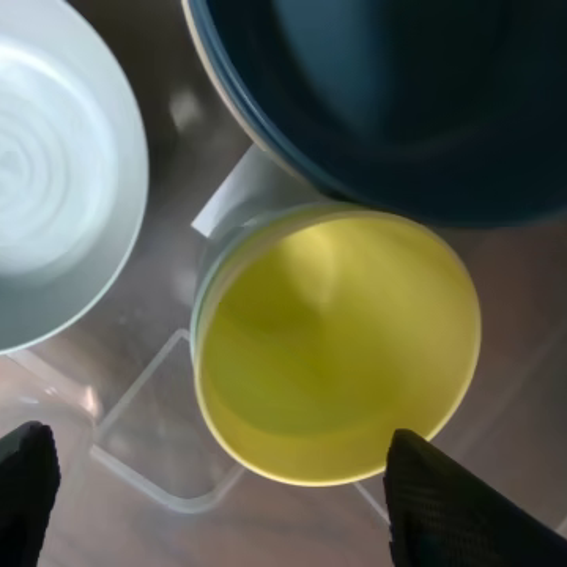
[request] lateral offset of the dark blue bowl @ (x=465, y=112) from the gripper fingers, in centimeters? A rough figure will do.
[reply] Centering the tool tip on the dark blue bowl @ (x=465, y=112) calls for a sideways translation of 10 centimeters right.
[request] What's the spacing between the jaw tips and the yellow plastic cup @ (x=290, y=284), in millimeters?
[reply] Straight-line range from the fingertips to the yellow plastic cup @ (x=290, y=284): 143 millimeters.
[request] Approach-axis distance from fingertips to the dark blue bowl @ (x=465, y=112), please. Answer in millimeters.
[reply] Counting only the direction the gripper points, the dark blue bowl @ (x=465, y=112) is ahead of the jaw tips by 153 millimeters.
